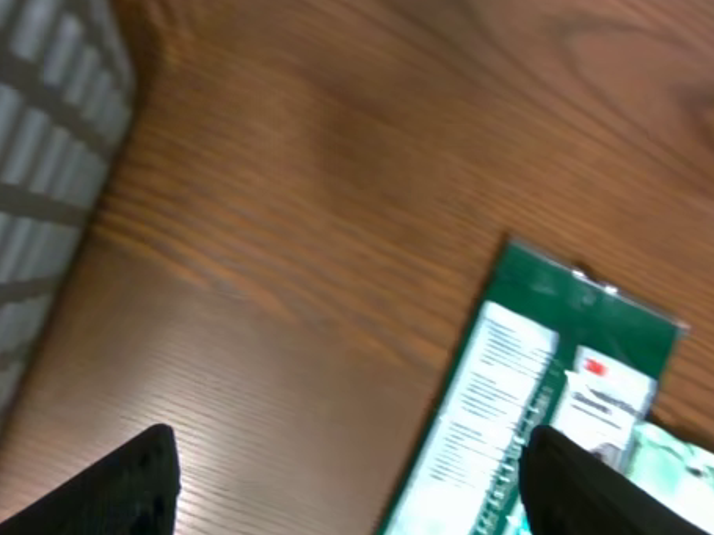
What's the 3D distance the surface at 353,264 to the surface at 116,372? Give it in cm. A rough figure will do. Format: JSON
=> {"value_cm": 16}
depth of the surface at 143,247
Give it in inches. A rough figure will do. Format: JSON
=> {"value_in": 12}
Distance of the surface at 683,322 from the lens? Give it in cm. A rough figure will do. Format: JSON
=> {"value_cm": 36}
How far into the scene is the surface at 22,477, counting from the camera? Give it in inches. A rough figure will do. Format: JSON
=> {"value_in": 12}
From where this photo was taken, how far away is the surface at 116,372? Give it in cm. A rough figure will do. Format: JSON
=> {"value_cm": 30}
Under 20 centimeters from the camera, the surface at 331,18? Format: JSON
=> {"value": false}
